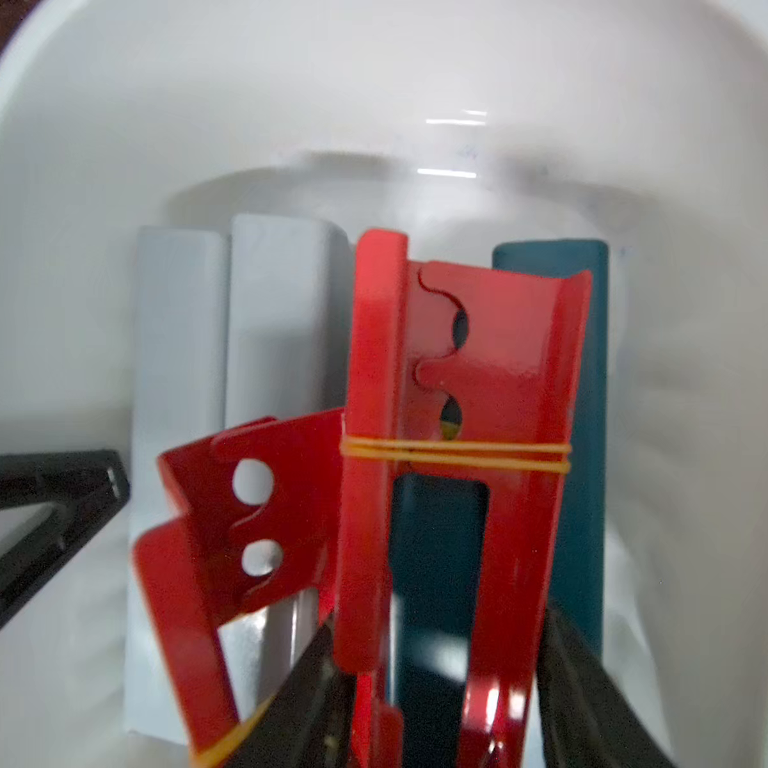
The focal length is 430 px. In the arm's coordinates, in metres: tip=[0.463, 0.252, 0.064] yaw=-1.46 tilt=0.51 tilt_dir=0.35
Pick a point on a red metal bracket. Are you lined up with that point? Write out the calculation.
Red metal bracket: at (372, 399)
Going straight down, the gripper lands at: (465, 550)
Error right in the image ≈ -0.010 m
Error up in the image ≈ 0.047 m
Image right, in the arm's axes = (cos(yaw), sin(yaw)) = (cos(-1.46), sin(-1.46)) = (0.111, -0.994)
Image up, in the arm's axes = (-sin(yaw), cos(yaw)) = (0.994, 0.111)
Move = error right * image right + error up * image up = -0.010 * (0.111, -0.994) + 0.047 * (0.994, 0.111) = (0.046, 0.015) m
Target = tip + move = (0.463, 0.252) + (0.046, 0.015) = (0.509, 0.267) m
Distance to move = sqrt(0.046^2 + 0.015^2) = 0.048 m
Lined up (within 0.02 m)? 0.048 >= 0.02, so no
